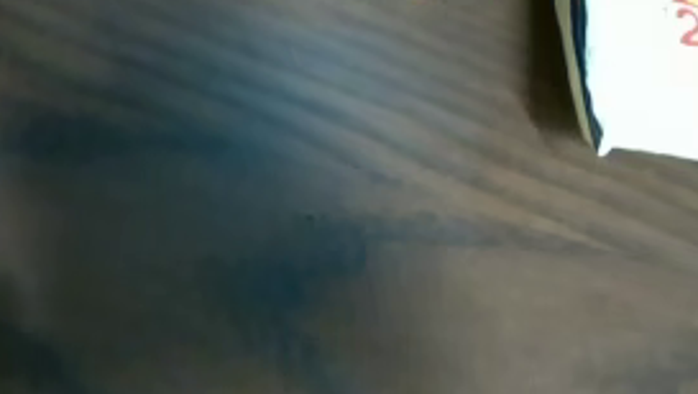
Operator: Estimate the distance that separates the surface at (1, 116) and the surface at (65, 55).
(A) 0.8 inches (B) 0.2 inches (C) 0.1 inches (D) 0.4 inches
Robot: (A)
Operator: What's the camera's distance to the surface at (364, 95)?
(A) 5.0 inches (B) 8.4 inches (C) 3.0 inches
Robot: (B)
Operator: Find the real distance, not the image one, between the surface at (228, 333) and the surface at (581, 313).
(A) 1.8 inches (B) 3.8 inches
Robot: (B)
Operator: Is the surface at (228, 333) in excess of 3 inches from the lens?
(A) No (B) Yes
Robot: (B)
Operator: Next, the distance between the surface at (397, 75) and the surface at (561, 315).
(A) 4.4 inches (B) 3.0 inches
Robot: (B)
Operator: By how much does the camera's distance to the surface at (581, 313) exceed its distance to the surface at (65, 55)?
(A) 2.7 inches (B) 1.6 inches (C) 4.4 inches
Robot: (B)
